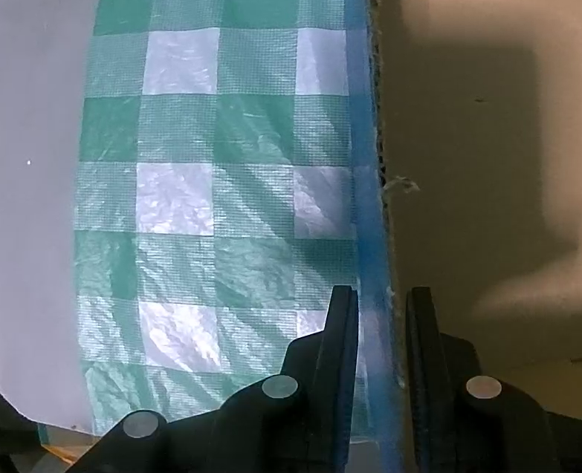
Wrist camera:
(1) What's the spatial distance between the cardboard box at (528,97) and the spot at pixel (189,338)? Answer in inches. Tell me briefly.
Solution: 7.2 in or so.
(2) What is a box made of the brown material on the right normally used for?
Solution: It is normally used for packing, storing or shipping things.
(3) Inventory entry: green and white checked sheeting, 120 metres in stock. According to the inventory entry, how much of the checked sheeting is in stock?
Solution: There are 120 metres of the checked sheeting in stock.
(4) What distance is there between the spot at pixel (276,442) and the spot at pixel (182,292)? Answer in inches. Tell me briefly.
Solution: roughly 4.9 in
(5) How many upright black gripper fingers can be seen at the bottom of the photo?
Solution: There are two black gripper fingers.
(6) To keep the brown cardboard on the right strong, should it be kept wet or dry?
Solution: Dry
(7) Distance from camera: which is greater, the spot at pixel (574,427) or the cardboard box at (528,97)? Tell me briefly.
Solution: the cardboard box at (528,97)
